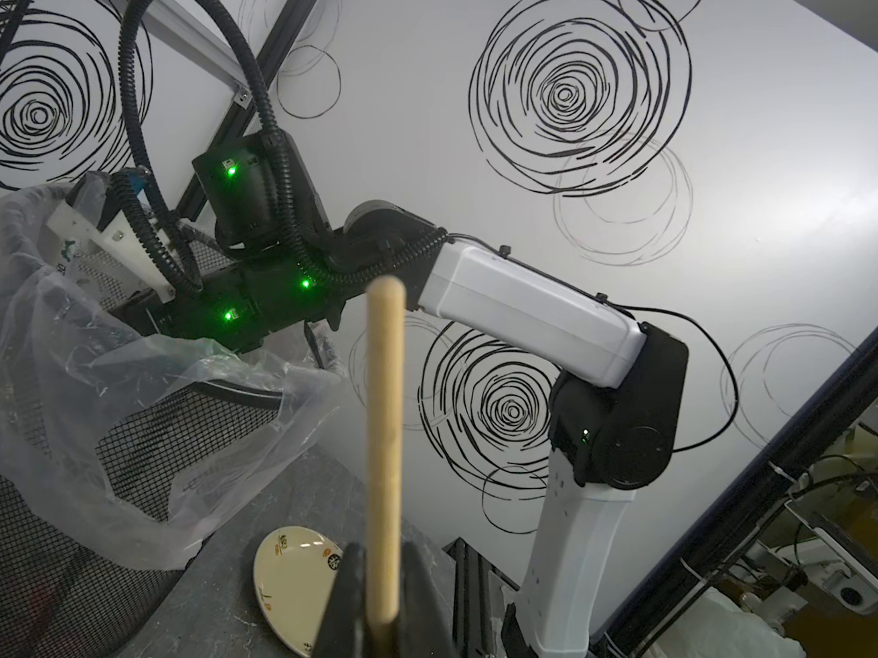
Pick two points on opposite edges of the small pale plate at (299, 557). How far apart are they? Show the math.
True span ≈ 12.0 cm
Opposite edges: (275, 632), (307, 528)
Span in pixels = √((307 − 275)² + (632 − 528)²) = 109 px
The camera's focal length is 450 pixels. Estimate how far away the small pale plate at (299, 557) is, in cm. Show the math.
Distance = focal length × true span ÷ span in pixels = 450 × 12.0 ÷ 109 = 49.5 cm
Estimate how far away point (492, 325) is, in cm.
34.3
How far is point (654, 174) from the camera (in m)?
0.691
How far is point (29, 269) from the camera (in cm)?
21.9
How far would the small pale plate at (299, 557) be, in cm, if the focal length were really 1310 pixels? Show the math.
Distance = focal length × true span ÷ span in pixels = 1310 × 12.0 ÷ 109 = 144.2 cm
